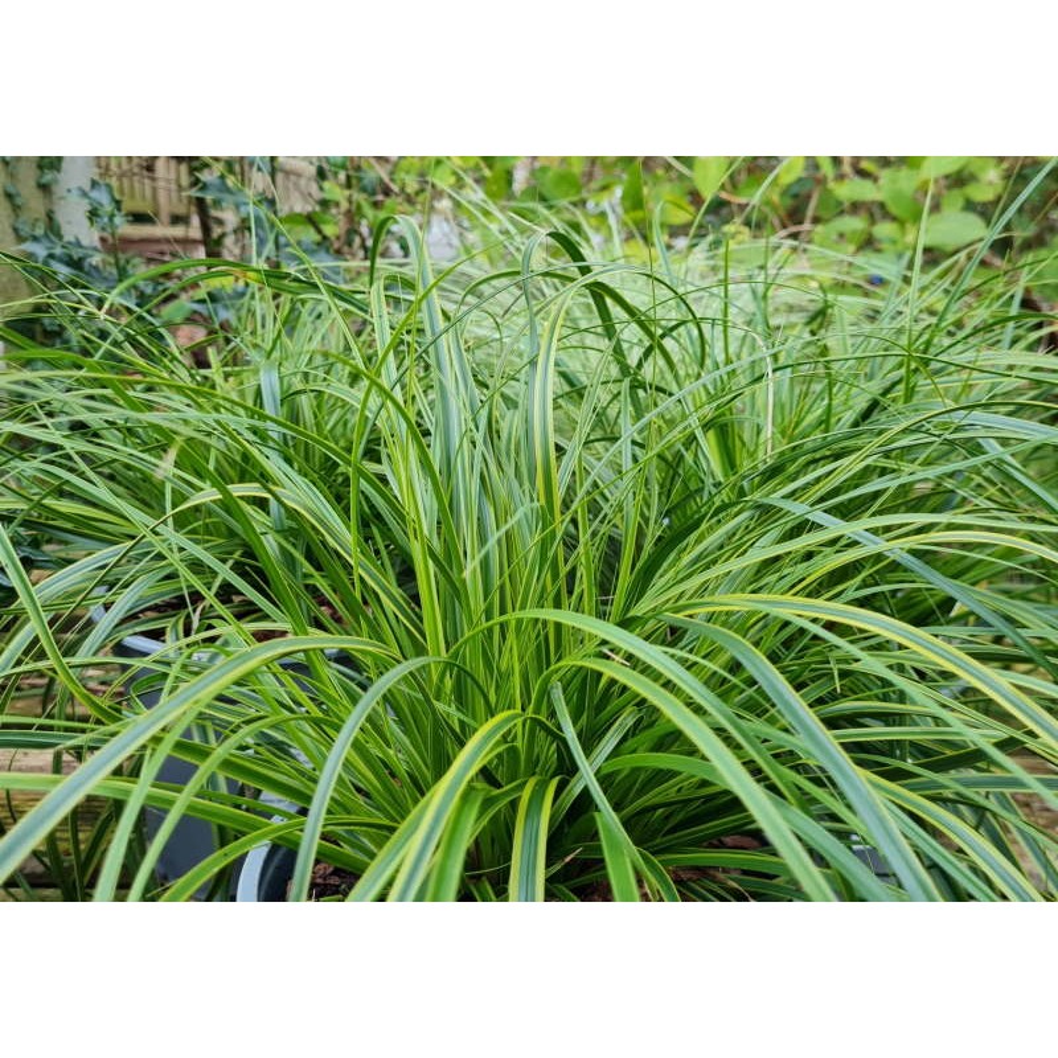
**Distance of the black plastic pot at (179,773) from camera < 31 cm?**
no

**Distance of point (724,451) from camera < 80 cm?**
yes

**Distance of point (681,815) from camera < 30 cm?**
no

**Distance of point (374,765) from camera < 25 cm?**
no

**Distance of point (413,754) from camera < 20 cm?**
no

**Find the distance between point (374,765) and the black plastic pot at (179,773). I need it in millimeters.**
181 mm

